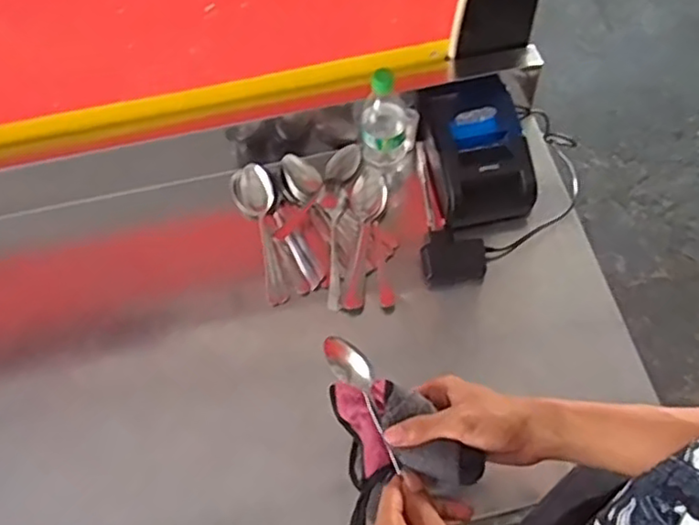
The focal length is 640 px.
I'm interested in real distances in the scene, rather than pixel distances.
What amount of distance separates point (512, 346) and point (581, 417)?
0.221m

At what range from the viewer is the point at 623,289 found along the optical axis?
5.334 feet

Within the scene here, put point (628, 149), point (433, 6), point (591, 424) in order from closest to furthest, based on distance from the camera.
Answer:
point (591, 424) < point (433, 6) < point (628, 149)

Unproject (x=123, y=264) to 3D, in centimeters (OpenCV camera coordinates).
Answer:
(-30.1, 0.0, 87.0)

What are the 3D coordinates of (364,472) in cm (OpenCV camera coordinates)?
(1.3, 17.2, 54.2)

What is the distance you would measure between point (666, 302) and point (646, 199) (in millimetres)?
317

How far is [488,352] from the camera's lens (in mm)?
728

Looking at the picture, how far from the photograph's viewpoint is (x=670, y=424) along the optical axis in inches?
18.72

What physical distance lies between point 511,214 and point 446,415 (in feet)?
1.115

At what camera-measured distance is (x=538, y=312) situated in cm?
73.3

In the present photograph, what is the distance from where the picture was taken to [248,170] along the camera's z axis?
2.604 ft

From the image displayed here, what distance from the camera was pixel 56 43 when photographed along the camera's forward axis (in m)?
0.687

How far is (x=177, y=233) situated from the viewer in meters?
0.870

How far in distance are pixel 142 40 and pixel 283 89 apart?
17.9 cm

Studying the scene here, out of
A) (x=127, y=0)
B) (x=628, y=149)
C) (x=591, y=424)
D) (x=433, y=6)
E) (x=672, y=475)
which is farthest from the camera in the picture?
(x=628, y=149)

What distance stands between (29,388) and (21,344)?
6.0 centimetres

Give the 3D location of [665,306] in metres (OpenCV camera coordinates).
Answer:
(0.812, 0.110, 1.623)

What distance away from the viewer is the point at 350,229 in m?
0.799

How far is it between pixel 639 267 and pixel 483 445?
4.558 ft

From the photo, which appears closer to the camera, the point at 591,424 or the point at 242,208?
the point at 591,424

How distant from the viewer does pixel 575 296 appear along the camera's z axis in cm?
73.6

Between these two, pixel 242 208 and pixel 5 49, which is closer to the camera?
pixel 5 49

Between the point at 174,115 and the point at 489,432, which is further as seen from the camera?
the point at 174,115
